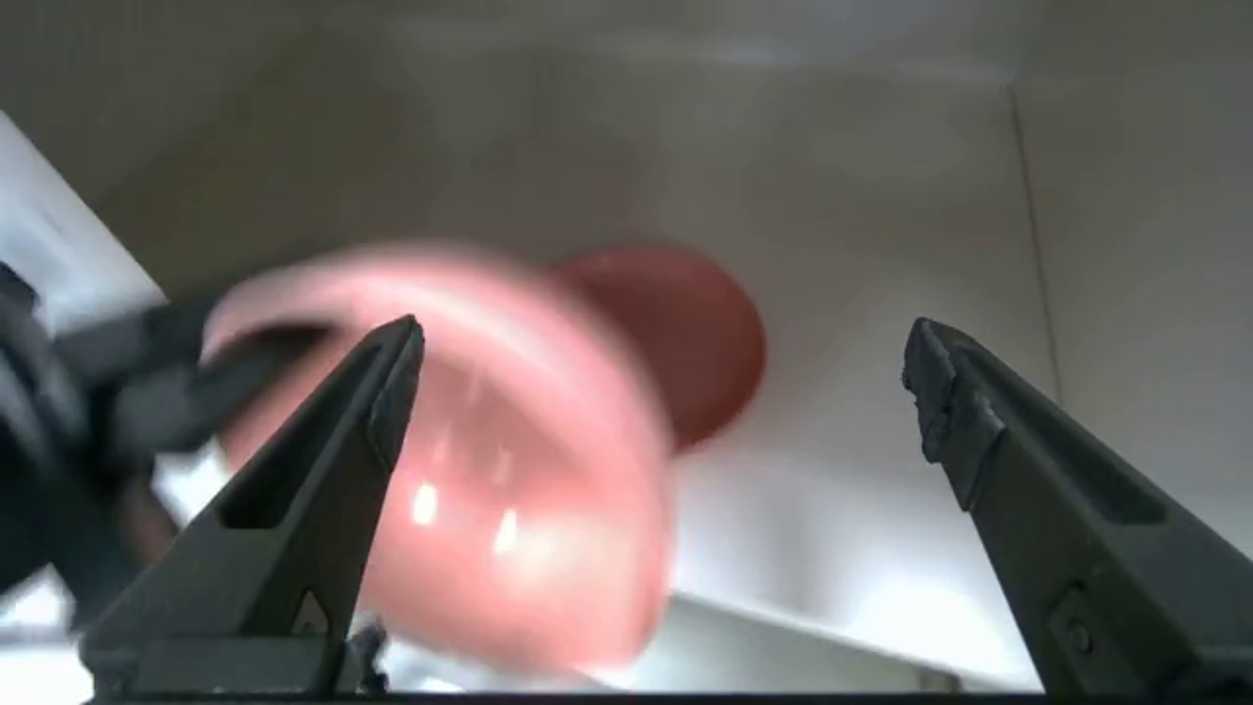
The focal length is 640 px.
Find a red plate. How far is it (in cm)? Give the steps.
Position in the image: (697, 335)
Edges: (634, 350), (734, 281)
Span in the image = √((734 - 634)² + (350 - 281)²) = 121 px
Actual span ≈ 7.3 cm
Depth = focal length · actual span / span in the image = 640 · 7.3 / 121 = 38.6 cm
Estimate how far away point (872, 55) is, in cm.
52.6
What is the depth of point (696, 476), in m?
0.324
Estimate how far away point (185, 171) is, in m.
0.518
